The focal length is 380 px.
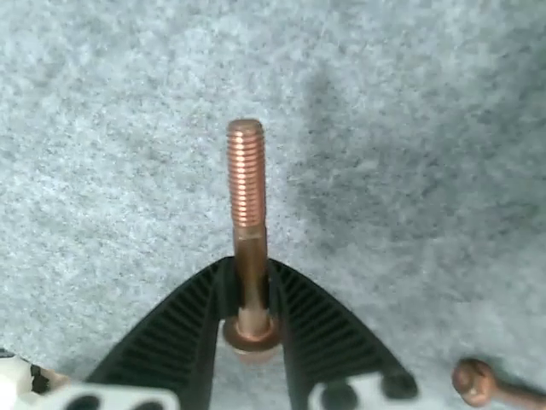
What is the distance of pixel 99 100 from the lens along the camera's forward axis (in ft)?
0.435

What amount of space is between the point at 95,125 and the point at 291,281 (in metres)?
0.088

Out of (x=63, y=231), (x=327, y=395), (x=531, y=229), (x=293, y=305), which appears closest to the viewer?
(x=327, y=395)

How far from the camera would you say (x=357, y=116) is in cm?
12.7

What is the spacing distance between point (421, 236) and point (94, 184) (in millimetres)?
128

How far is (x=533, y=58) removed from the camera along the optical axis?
113mm

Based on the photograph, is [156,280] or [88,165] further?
[156,280]

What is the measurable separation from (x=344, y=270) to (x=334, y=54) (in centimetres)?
8.6

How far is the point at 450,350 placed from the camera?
7.14 inches

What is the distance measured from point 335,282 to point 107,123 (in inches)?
4.33

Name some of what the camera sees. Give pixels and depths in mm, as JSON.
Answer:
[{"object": "copper bolt", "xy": [246, 196], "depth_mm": 100}]

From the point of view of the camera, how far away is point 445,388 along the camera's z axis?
7.77 inches

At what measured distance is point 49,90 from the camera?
5.23 inches

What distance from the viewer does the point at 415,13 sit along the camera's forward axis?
0.110 m

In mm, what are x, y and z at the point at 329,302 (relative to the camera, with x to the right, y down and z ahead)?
(16, 26, 104)

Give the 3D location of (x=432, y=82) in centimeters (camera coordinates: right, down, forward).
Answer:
(5.0, -3.8, 11.9)

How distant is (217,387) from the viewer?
21.7 centimetres

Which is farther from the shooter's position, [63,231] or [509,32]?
[63,231]
